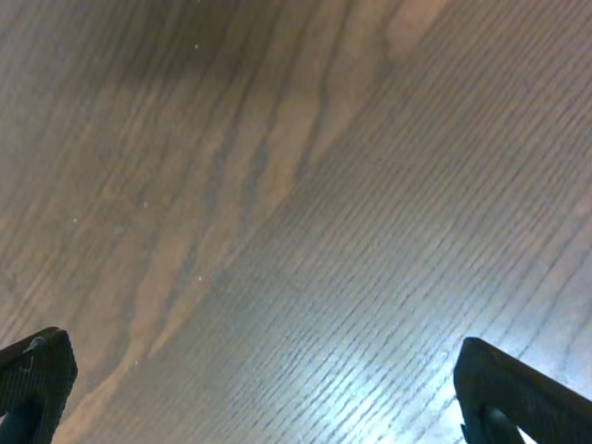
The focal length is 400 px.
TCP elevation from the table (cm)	13.5
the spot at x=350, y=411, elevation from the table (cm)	0.0
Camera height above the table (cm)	22.3
